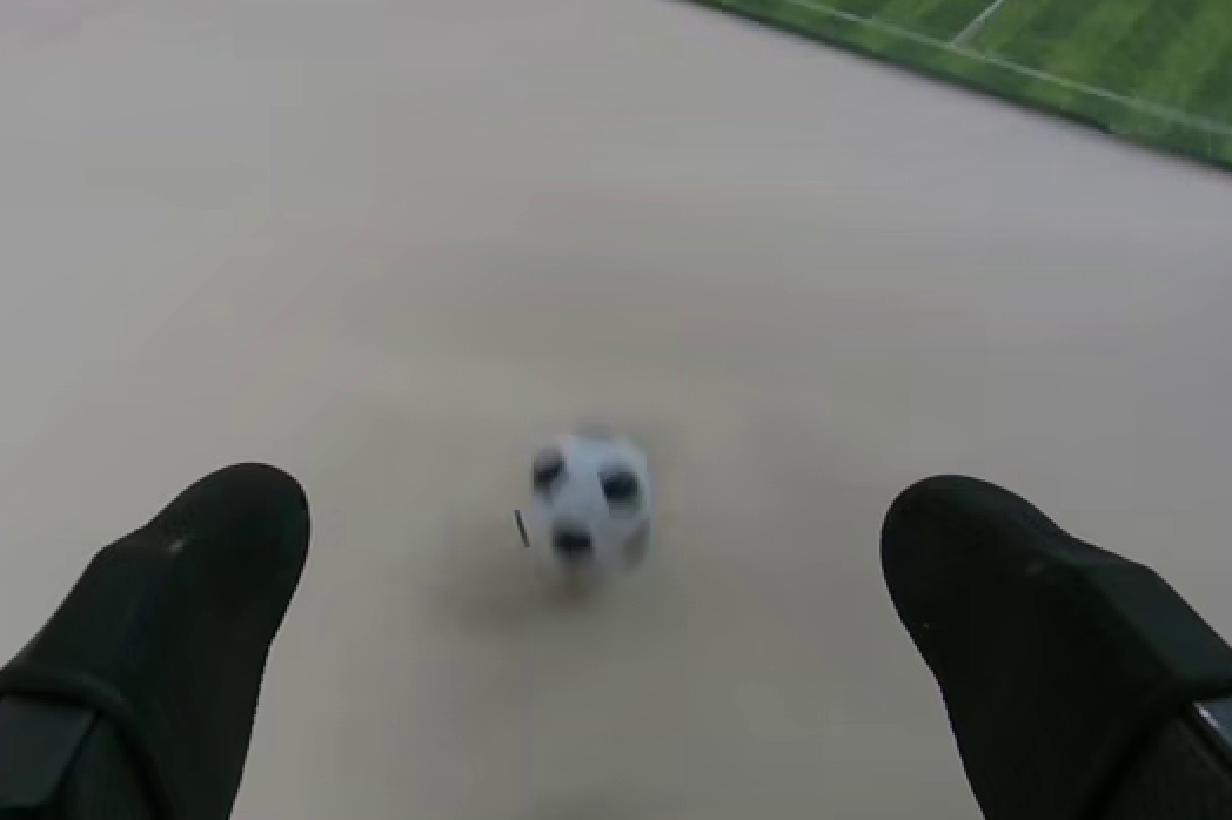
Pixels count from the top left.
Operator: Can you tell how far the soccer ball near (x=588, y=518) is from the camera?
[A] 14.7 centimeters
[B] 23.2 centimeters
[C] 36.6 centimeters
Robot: [A] 14.7 centimeters
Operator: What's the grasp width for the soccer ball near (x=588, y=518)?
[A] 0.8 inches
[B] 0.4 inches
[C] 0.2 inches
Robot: [A] 0.8 inches
